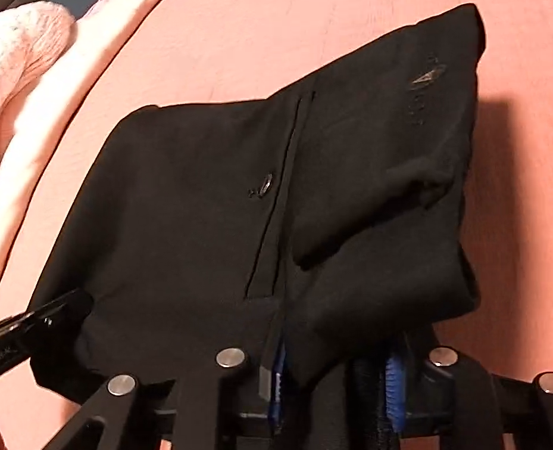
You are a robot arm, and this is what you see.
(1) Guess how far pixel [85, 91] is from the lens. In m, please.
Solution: 0.657m
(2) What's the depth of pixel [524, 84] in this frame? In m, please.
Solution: 0.169m
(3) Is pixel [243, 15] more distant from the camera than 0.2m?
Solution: Yep
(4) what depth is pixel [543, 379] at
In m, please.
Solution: 0.062m
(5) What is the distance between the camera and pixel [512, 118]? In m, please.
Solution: 0.165m
